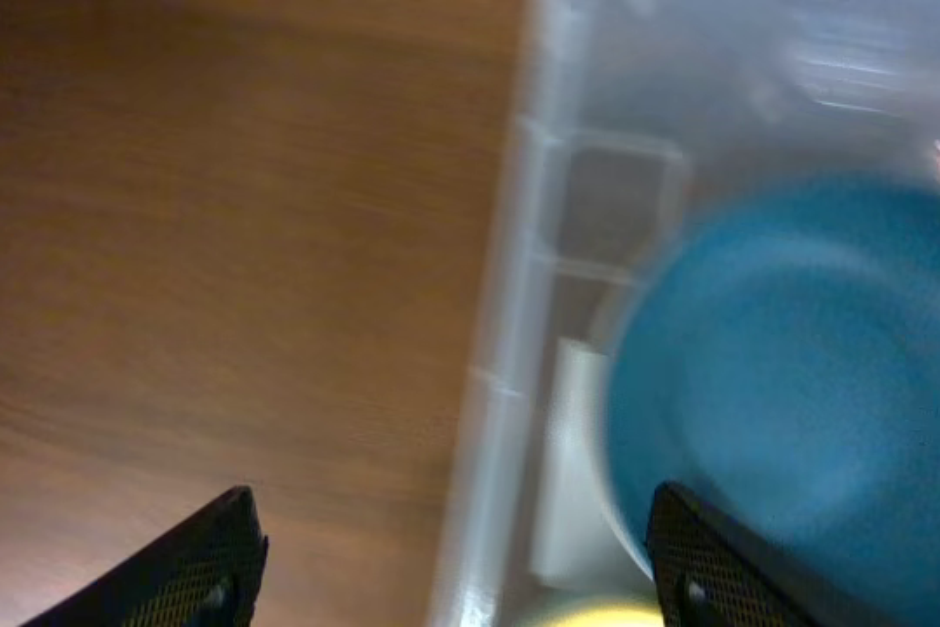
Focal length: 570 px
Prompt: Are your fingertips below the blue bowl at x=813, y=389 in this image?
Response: Yes.

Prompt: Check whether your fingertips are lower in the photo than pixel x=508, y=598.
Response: No.

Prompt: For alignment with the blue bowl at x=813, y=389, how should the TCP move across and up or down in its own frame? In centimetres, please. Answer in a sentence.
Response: The gripper should go 17.1 centimetres right and 7.9 centimetres down.

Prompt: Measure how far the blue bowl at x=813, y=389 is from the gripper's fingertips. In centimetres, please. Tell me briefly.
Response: Roughly 24.5 centimetres.

